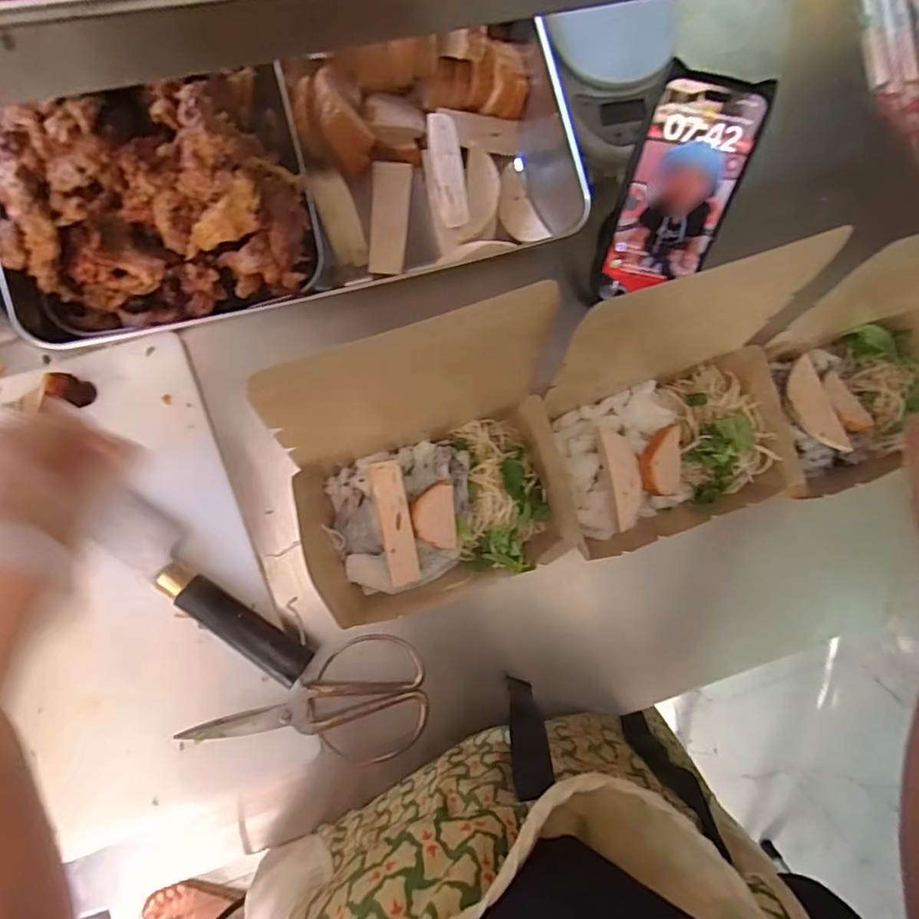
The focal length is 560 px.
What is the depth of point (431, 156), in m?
0.411
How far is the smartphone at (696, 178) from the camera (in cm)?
42.3
